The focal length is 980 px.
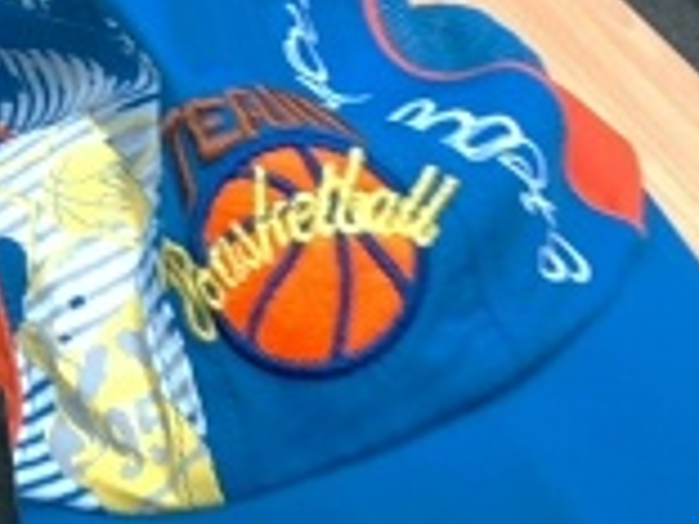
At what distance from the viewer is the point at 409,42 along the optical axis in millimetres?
213

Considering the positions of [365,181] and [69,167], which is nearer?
[365,181]

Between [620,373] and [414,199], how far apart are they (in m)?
0.047

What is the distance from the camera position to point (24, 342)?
0.543ft

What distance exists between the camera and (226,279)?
14.0 cm

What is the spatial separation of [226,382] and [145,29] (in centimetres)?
5.8

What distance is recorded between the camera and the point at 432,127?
6.44 inches

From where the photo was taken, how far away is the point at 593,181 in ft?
0.599

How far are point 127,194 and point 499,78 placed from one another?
69mm

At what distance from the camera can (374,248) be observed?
141mm

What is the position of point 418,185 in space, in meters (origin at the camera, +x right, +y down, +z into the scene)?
(0.010, -0.011, 0.145)

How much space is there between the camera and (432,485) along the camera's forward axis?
0.468 feet

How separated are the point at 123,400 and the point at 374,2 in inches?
4.27

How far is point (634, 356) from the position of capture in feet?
0.530

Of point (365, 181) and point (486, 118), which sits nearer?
point (365, 181)

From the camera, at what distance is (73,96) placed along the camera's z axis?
7.34 inches

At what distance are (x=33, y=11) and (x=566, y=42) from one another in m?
0.451

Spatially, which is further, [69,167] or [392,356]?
[69,167]

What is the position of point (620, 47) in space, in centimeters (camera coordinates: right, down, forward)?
(15.7, -12.3, 57.9)

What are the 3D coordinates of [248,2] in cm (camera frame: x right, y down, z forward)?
(-1.9, -4.7, 18.5)

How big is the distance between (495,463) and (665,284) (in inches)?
2.16
